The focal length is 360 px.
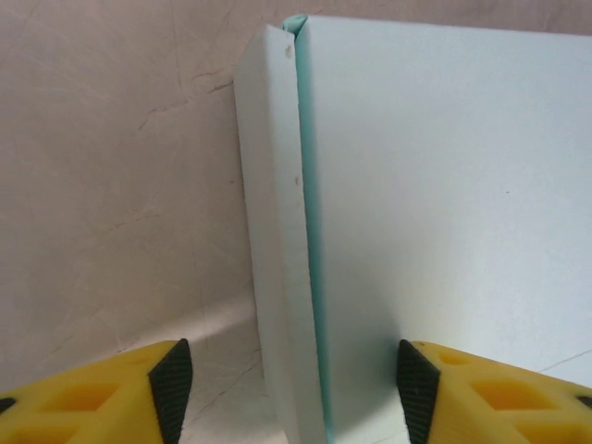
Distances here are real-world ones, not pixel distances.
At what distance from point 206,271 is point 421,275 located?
0.203 feet

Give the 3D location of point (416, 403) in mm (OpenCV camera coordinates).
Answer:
(28, 41, 81)

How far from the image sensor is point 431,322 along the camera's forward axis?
0.099 meters

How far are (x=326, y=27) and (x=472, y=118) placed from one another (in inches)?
1.83

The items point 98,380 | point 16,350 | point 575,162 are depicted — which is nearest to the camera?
point 98,380

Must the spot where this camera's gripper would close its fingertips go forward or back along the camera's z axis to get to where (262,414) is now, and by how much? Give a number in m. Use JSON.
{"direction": "forward", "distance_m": 0.032}

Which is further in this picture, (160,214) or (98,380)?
(160,214)

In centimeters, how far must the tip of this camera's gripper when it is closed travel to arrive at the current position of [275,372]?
1.5

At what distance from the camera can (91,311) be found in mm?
100

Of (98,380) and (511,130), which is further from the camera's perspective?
(511,130)

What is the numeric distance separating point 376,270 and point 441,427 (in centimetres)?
3.6

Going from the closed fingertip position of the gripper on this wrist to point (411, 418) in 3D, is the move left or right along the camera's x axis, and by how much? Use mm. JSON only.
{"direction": "right", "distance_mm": 28}

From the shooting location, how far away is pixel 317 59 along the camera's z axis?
83 mm

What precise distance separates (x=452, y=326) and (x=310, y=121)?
0.069m

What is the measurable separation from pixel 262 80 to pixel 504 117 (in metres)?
0.069

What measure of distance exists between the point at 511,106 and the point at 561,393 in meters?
0.075

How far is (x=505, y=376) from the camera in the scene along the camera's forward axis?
0.070 meters

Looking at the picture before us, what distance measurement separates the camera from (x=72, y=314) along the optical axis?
98 millimetres

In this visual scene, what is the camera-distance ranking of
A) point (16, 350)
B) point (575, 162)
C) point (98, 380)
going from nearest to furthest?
point (98, 380) → point (16, 350) → point (575, 162)

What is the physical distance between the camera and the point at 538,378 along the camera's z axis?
0.225 ft

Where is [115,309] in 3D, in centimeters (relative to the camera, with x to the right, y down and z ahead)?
(-5.0, 2.4, 10.2)

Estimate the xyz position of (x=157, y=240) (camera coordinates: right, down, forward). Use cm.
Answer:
(-3.8, 0.5, 10.4)

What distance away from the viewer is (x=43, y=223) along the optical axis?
0.093m

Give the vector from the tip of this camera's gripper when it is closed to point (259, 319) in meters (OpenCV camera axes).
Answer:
(-0.011, -0.005, 0.023)

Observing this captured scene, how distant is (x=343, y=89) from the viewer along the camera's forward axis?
0.281 ft

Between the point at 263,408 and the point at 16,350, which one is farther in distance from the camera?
the point at 263,408

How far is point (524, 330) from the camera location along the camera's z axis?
11.3cm
